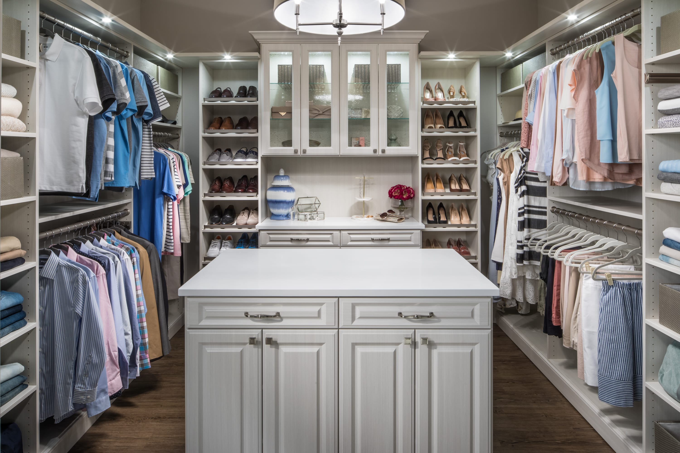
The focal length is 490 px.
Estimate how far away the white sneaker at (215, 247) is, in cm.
391.4
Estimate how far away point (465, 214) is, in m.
3.983
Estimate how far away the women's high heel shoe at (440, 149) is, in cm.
400.4
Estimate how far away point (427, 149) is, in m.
4.004
